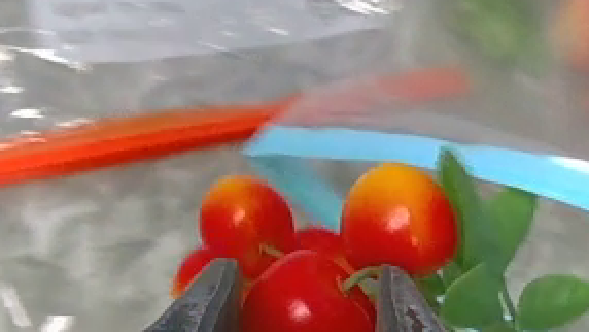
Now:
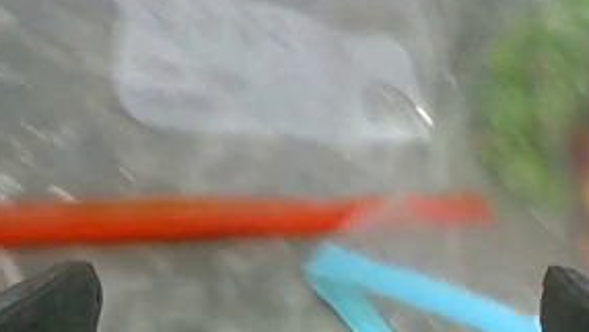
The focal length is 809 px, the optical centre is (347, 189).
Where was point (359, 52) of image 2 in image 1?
out of view
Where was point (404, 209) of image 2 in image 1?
[361, 97]
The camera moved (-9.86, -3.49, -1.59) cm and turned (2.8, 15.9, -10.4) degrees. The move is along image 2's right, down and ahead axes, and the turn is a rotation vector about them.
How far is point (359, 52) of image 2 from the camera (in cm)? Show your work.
In image 1: out of view, so can't triangulate
Depth by eye ≈ 33.9 cm
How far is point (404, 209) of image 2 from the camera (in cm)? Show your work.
In image 1: (361, 97)
Lens distortion: small
Corrected for the turn = (361, 97) rotated by (-2.8, -15.9, 10.4) degrees = (147, 118)
Shift in x = 147 − 404 = -257 px
Pixels from centre = 147 − 347 = -200 px
Depth = (focal length × move right − pixels from centre × move ahead) / shift = (809 × (-9.86) − (-200) × (-1.59)) / (-257) = (-7976.74 − 318) / (-257) = -8294.74 / (-257) = 32.3 cm
